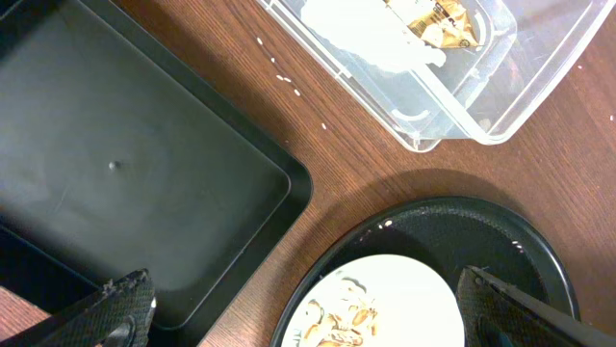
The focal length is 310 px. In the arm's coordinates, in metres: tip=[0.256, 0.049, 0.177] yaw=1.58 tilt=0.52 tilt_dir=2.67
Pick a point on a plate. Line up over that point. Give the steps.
Plate: pixel (409, 297)
Where the gripper would land: (253, 212)
Error right in the picture ≈ 0.152 m
Error up in the picture ≈ -0.086 m
Picture right, in the arm's axes = (cos(yaw), sin(yaw)) = (cos(1.58), sin(1.58)) = (-0.009, 1.000)
Picture up, in the arm's axes = (-sin(yaw), cos(yaw)) = (-1.000, -0.009)
Move = error right * picture right + error up * picture up = 0.152 * (-0.009, 1.000) + (-0.086) * (-1.000, -0.009) = (0.085, 0.153) m
Target = tip + move = (0.256, 0.049) + (0.085, 0.153) = (0.341, 0.202) m
Distance to move = sqrt(0.085^2 + 0.153^2) = 0.175 m
Lined up before moving (within 0.02 m)? 0.175 >= 0.02, so no
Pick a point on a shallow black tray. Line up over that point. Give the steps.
Shallow black tray: pixel (148, 183)
Where the gripper would land: (253, 212)
Error right in the picture ≈ -0.085 m
Error up in the picture ≈ 0.026 m
Picture right, in the arm's axes = (cos(yaw), sin(yaw)) = (cos(1.58), sin(1.58)) = (-0.009, 1.000)
Picture up, in the arm's axes = (-sin(yaw), cos(yaw)) = (-1.000, -0.009)
Move = error right * picture right + error up * picture up = -0.085 * (-0.009, 1.000) + 0.026 * (-1.000, -0.009) = (-0.025, -0.085) m
Target = tip + move = (0.256, 0.049) + (-0.025, -0.085) = (0.231, -0.036) m
Distance to move = sqrt((-0.025)^2 + (-0.085)^2) = 0.089 m
Lined up before moving (within 0.02 m)? 0.089 >= 0.02, so no
